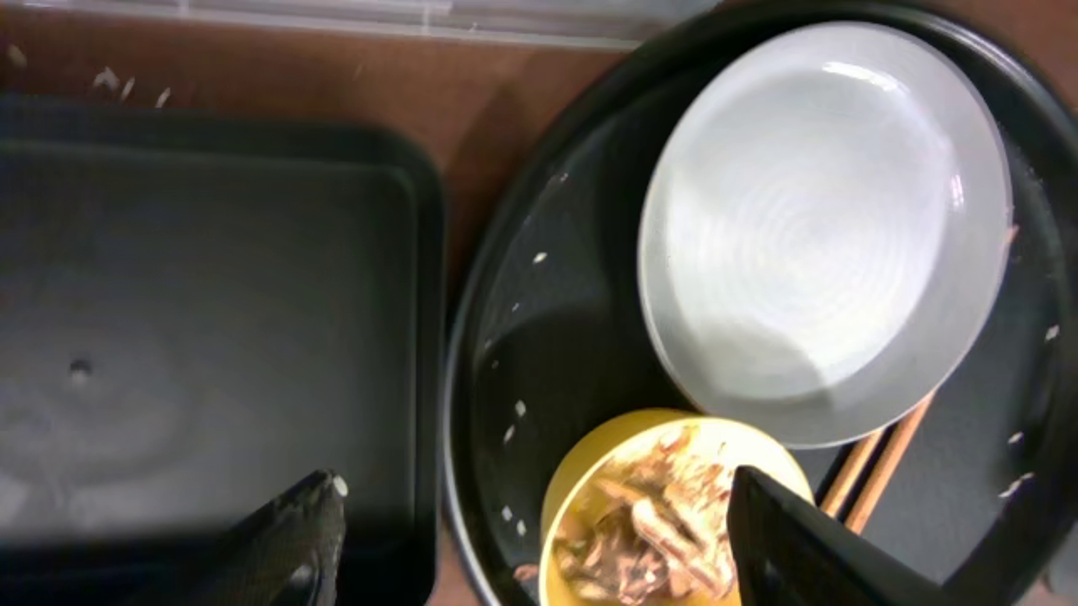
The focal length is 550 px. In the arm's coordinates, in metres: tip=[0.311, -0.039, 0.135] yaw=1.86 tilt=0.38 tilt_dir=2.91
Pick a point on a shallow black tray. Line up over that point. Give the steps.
Shallow black tray: pixel (223, 243)
Going straight down, the gripper lands at: (472, 341)
Offset right in the image: about -0.098 m
Offset up in the image: about 0.040 m
Image right, in the arm's axes = (cos(yaw), sin(yaw)) = (cos(1.86), sin(1.86)) = (-0.285, 0.958)
Image up, in the arm's axes = (-sin(yaw), cos(yaw)) = (-0.958, -0.285)
Move = offset right * image right + offset up * image up = -0.098 * (-0.285, 0.958) + 0.040 * (-0.958, -0.285) = (-0.010, -0.105) m
New position = tip + move = (0.311, -0.039) + (-0.010, -0.105) = (0.301, -0.144) m
Distance to move = sqrt((-0.010)^2 + (-0.105)^2) = 0.105 m
Lined up already (within 0.02 m)? 0.105 >= 0.02, so no
